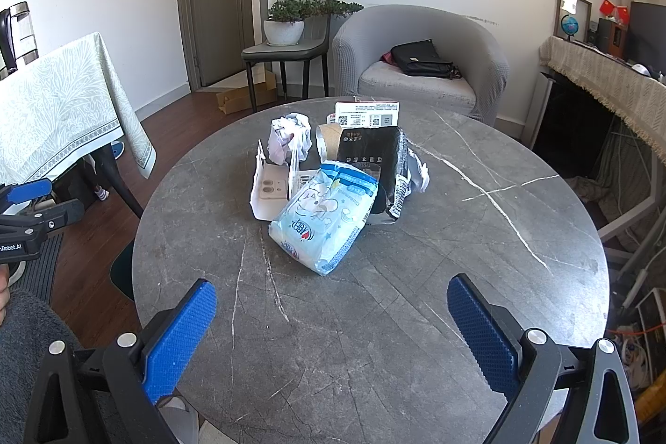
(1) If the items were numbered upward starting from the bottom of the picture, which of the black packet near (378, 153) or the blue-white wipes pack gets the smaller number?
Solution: The blue-white wipes pack.
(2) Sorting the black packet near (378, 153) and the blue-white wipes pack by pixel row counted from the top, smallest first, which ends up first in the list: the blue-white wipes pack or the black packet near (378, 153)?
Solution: The black packet.
